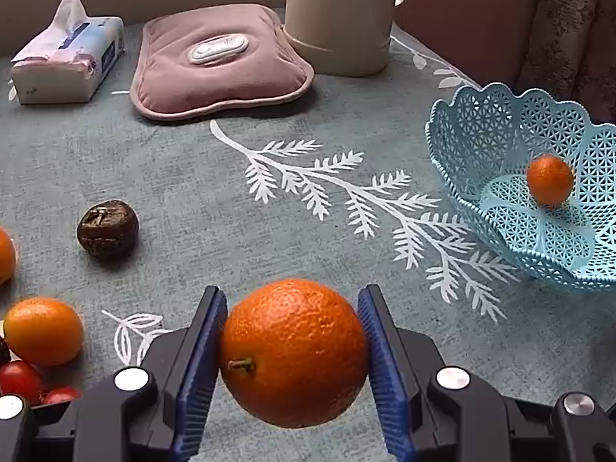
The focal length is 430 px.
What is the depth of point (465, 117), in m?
0.326
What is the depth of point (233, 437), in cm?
17.7
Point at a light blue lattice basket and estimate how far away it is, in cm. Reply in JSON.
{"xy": [600, 242], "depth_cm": 27.0}
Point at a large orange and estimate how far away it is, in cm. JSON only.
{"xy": [294, 342], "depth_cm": 8.9}
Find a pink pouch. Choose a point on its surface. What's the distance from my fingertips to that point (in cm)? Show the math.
Where the fingertips would meet: at (290, 300), depth ≈ 13.1 cm
Pink pouch: at (212, 59), depth ≈ 39.2 cm
Forward = object depth - fingertip depth = 39.2 - 13.1 = 26.1 cm
Right of the fingertips ≈ -7.5 cm
Down from the fingertips ≈ -15.8 cm
Distance = √(forward² + right² + down²) = √(26.1² + (-7.5)² + (-15.8)²) = 31.4 cm
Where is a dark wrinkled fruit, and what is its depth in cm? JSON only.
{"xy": [107, 228], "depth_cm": 24.6}
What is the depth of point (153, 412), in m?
0.068
